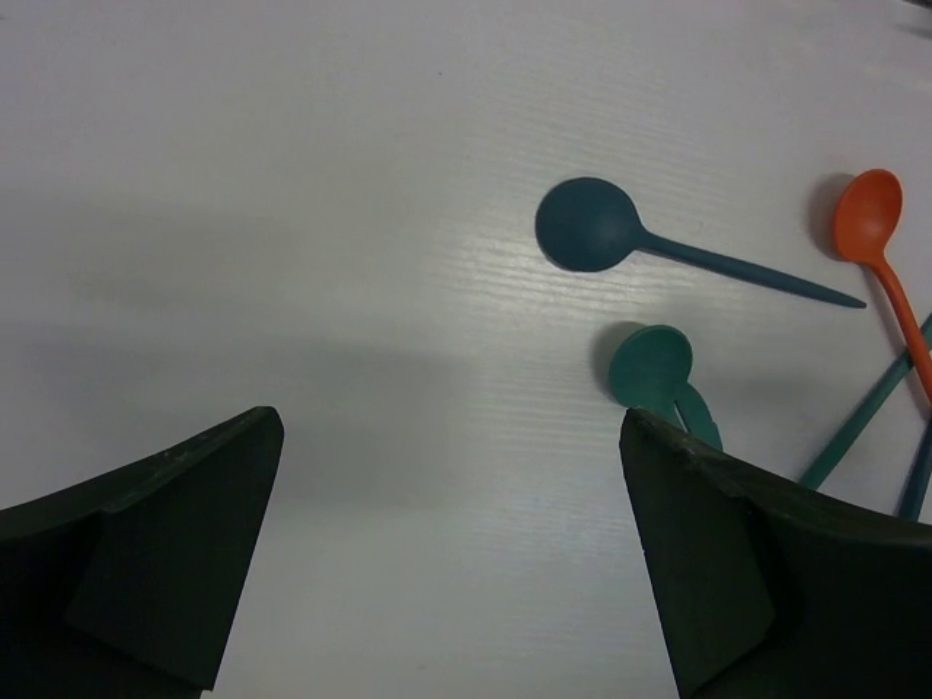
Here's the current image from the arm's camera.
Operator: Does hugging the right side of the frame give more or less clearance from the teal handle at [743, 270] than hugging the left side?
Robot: less
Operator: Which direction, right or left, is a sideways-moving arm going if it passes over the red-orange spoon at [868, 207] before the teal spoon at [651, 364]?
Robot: left
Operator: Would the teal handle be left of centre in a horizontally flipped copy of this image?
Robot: yes
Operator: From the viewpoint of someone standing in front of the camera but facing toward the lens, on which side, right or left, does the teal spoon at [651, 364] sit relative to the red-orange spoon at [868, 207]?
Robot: right
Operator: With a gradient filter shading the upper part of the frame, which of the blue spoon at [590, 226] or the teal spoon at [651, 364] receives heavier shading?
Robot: the blue spoon
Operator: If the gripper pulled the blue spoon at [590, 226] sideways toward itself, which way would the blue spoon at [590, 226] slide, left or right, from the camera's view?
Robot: left
